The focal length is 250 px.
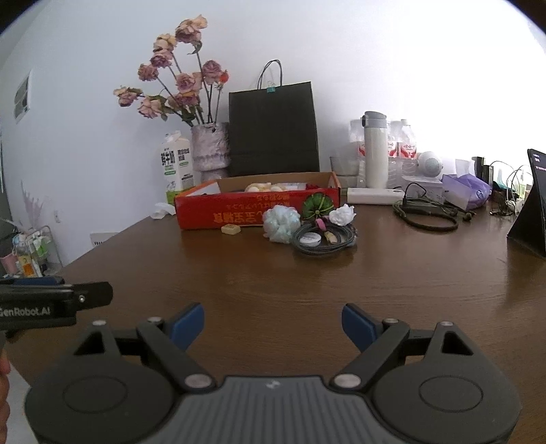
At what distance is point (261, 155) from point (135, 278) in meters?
0.491

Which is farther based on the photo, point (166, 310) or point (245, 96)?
point (245, 96)

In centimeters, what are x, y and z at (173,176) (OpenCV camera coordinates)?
(-30.2, -20.9, 69.8)

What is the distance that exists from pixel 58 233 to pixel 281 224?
1.708 meters

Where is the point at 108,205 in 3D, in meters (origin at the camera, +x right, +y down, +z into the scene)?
(-0.816, -0.203, 1.044)

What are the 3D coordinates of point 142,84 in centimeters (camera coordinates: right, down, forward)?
(-52.9, -64.7, 76.0)

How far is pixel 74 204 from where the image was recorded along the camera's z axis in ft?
3.632

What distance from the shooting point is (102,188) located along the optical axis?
101.3 centimetres

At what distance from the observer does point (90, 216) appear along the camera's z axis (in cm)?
110.6

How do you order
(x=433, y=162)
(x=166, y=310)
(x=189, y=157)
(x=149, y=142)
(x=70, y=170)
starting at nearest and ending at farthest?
(x=166, y=310) < (x=433, y=162) < (x=189, y=157) < (x=149, y=142) < (x=70, y=170)

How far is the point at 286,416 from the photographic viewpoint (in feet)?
0.146

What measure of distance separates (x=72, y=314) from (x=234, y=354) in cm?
13.5

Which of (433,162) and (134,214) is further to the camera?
(134,214)

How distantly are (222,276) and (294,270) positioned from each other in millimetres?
94

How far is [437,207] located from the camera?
19.42 inches

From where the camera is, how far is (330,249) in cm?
33.8

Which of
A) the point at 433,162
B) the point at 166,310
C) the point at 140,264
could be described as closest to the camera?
the point at 166,310

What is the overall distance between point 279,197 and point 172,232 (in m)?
0.247

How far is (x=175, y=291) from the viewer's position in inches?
11.73

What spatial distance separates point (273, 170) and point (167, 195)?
0.339 metres

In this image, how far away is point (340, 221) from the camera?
0.378m

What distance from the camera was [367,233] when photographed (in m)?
0.412

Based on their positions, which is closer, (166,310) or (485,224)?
(166,310)
